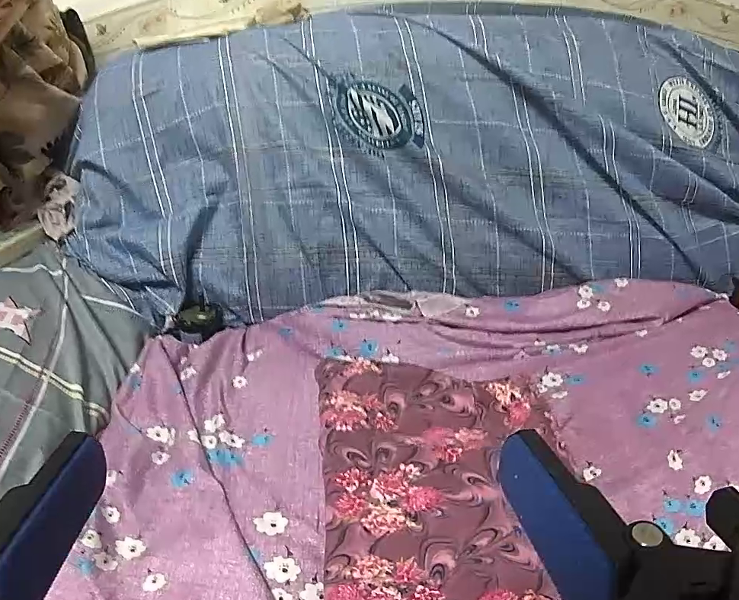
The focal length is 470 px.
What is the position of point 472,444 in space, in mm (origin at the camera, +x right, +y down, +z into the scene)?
(88, 119, 374)

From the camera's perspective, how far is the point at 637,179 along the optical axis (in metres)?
0.619

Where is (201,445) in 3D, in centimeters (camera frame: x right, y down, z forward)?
(-16.5, 14.6, 43.3)

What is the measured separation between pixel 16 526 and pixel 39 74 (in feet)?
2.725

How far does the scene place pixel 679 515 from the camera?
31.7cm

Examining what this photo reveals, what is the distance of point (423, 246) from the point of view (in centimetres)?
65.1

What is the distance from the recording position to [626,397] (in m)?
0.457

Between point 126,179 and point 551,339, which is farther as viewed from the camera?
point 126,179

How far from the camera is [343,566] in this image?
0.289 m

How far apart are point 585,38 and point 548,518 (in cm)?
78.6

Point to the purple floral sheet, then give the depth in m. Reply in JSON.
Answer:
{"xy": [204, 570], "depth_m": 0.307}

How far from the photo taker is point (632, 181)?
61.8cm

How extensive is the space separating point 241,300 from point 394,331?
0.230m

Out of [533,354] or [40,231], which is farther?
[40,231]

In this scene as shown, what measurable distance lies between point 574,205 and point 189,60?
0.634 m

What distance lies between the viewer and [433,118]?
630 millimetres

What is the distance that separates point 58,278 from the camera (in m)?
0.576
